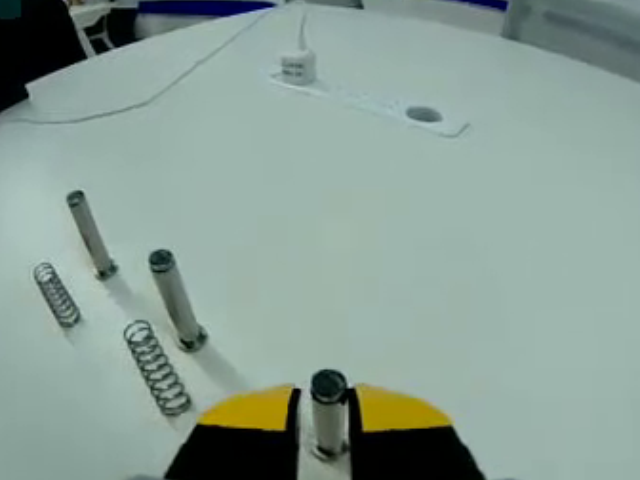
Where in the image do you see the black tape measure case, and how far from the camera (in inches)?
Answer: Black tape measure case not visible
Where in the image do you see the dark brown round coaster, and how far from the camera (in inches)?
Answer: No dark brown round coaster in this image
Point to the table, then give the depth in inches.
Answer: (185,147), 13.9in
